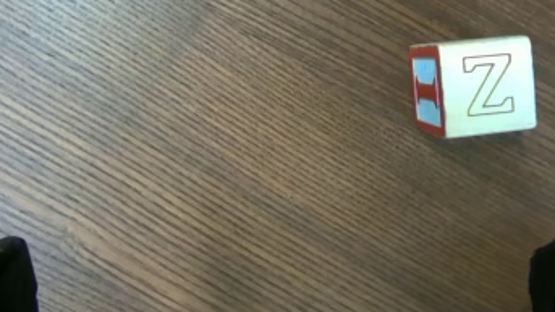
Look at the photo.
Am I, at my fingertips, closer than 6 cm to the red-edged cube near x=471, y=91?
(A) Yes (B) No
(B)
